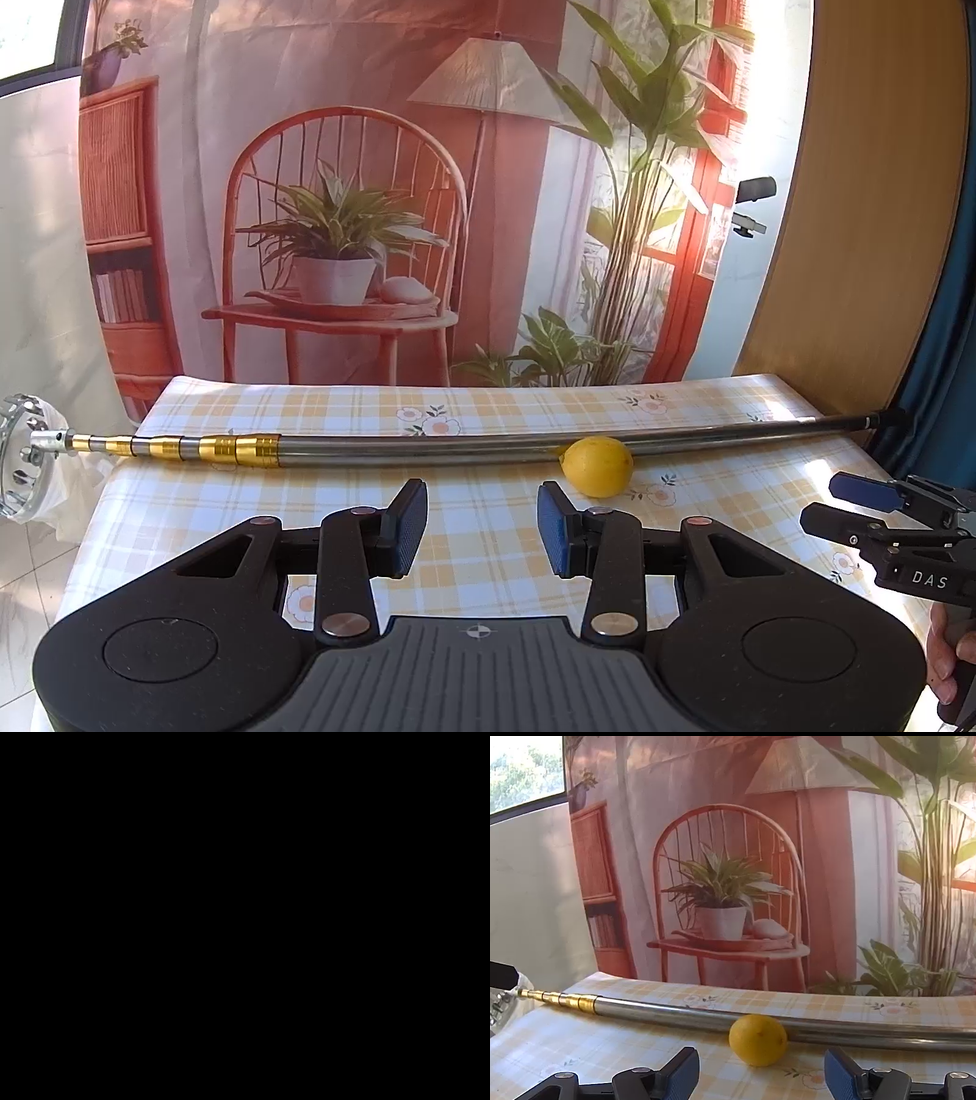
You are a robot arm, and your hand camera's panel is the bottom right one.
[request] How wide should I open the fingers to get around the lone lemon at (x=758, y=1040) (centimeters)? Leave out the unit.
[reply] 5.5
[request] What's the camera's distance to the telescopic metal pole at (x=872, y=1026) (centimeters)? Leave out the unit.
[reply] 36.2
